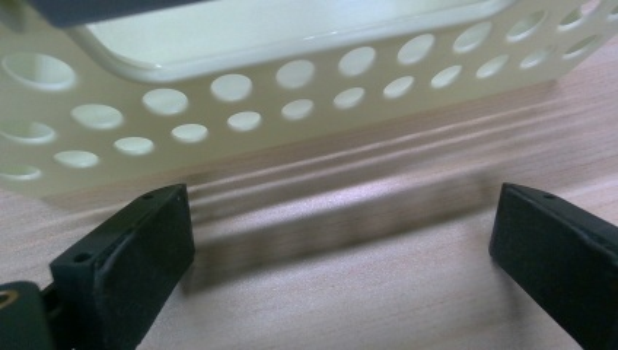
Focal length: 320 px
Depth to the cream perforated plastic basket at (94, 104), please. 6.5 centimetres
